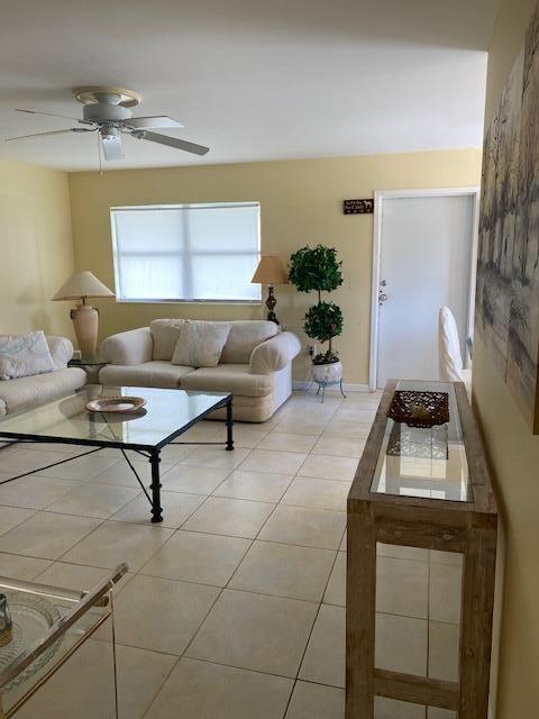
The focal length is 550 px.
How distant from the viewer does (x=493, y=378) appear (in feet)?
6.23

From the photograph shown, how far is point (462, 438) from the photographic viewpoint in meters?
2.04

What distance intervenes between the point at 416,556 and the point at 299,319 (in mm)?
3410

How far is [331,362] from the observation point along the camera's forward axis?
532 cm

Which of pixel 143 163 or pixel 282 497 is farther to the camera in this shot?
pixel 143 163

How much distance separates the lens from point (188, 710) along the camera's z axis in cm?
176

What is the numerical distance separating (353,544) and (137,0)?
207cm

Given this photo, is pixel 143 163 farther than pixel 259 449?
Yes

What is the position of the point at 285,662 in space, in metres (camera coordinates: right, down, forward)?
(0.06, 1.08, 1.96)

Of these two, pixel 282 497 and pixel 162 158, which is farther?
pixel 162 158

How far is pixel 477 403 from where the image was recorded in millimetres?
2516

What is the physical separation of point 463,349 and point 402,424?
11.2 feet

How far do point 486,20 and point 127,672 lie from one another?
2885 mm

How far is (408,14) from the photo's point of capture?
2230 mm

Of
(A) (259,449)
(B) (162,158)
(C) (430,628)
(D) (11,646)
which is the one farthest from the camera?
(B) (162,158)

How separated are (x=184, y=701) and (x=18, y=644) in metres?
0.63

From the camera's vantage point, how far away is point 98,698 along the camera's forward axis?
1809 millimetres

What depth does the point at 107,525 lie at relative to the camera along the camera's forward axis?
297 cm

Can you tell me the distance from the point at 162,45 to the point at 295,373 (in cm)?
375

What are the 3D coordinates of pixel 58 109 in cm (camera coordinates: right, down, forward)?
(-136, -161, 356)

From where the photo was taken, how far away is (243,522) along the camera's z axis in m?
2.97

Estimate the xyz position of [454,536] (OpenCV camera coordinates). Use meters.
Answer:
(0.49, 0.47, 1.47)

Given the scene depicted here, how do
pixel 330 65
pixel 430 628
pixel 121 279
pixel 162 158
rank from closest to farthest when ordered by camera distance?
pixel 430 628, pixel 330 65, pixel 162 158, pixel 121 279
